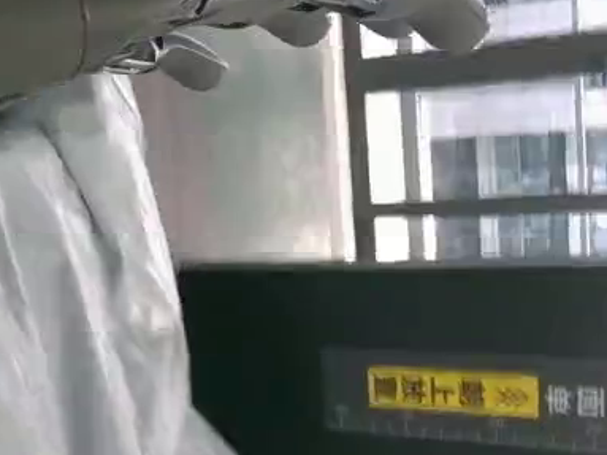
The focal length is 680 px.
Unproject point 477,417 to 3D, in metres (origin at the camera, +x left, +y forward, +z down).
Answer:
(-0.093, 0.363, 0.101)

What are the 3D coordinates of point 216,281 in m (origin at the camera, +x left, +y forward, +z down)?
(0.055, 0.429, 0.033)

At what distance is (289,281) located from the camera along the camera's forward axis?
0.407 metres

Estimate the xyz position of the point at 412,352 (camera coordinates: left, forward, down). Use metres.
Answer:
(-0.060, 0.376, 0.069)

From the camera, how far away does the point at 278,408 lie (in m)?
0.414

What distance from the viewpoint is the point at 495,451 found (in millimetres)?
360

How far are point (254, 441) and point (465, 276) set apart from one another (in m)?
0.167

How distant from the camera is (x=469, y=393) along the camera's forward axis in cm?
36.4

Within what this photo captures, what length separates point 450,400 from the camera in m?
0.368

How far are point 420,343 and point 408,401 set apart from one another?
34 millimetres

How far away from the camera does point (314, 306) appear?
1.314 feet

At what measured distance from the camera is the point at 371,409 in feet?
1.275

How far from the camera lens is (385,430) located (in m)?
0.386

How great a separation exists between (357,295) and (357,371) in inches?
1.72

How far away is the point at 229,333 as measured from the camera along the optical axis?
426 mm

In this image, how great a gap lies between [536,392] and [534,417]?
0.044 feet
